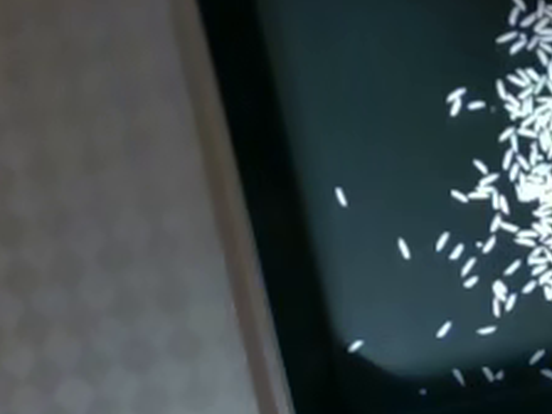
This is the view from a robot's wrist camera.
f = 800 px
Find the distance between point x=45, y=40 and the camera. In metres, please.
The depth is 0.299 metres.
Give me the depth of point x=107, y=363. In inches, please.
Maybe 11.6 inches.
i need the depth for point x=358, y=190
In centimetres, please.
About 27.3 centimetres from the camera.
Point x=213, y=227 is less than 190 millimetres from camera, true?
no
